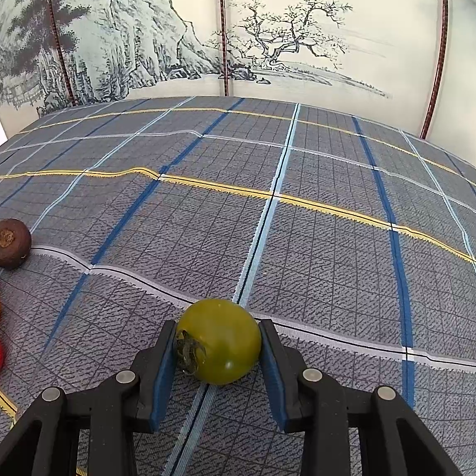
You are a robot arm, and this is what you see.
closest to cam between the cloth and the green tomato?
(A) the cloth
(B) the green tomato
B
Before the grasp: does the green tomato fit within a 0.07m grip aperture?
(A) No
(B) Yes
B
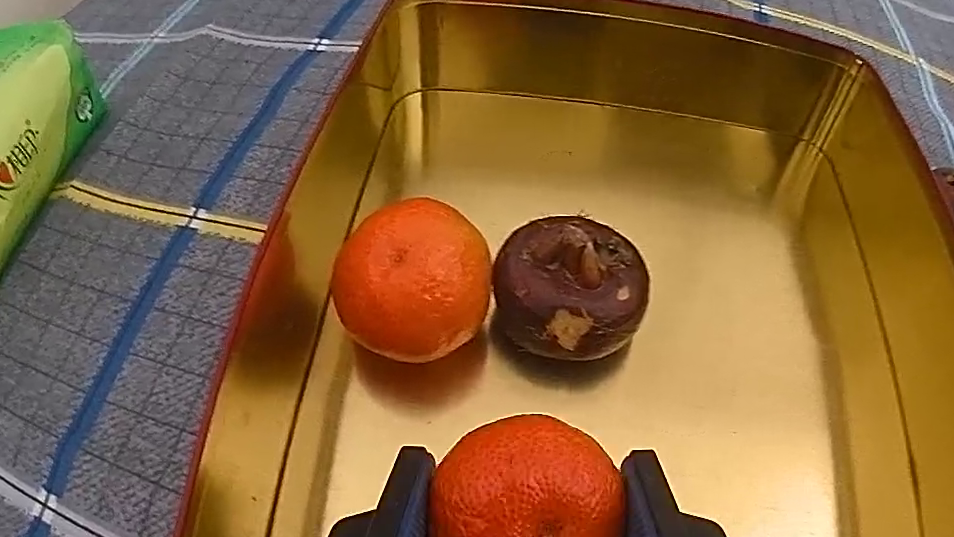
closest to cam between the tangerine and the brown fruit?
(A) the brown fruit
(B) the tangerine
B
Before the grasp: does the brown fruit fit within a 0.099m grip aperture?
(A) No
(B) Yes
B
